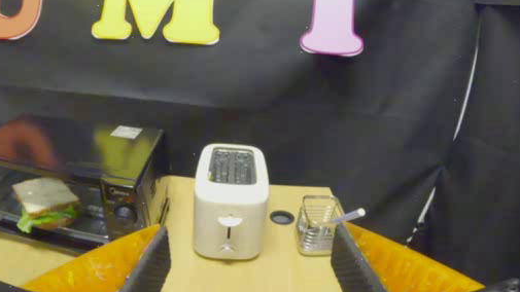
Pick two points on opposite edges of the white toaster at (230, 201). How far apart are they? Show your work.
True size ≈ 11.6 cm
Edge pixels: (195, 200), (267, 203)
Size in the image = √((267 - 195)² + (203 - 200)²) = 72 px
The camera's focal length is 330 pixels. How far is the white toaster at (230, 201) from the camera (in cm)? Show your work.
Depth = focal length × true size / size in the image = 330 × 11.6 / 72 = 53.2 cm
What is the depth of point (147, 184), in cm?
50.5
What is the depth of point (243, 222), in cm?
51.1
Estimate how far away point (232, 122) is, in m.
0.880
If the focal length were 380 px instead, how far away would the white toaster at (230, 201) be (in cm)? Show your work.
Depth = focal length × true size / size in the image = 380 × 11.6 / 72 = 61.2 cm
